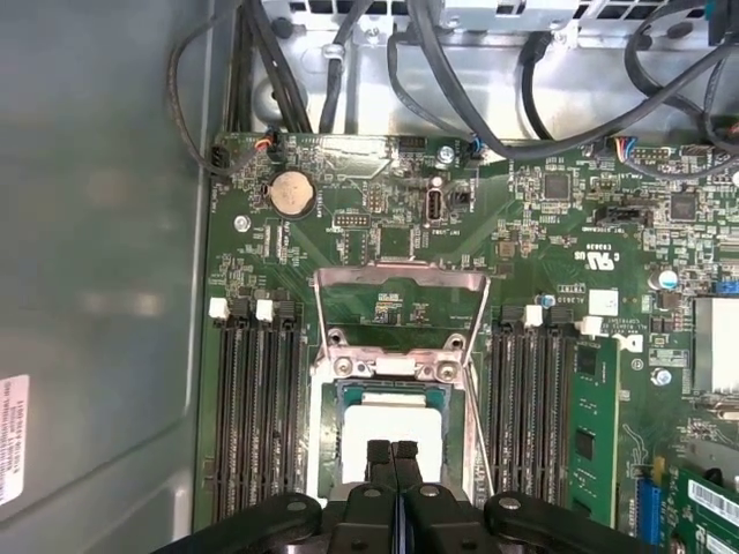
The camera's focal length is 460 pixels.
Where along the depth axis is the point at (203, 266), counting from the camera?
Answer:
21.6 centimetres
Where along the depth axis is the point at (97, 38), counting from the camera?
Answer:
13.4 centimetres
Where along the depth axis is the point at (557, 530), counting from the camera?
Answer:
9.6 centimetres
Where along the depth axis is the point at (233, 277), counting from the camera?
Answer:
21.5 centimetres
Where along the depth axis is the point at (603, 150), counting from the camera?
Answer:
21.0 centimetres
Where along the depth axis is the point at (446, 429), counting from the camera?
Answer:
20.5 centimetres
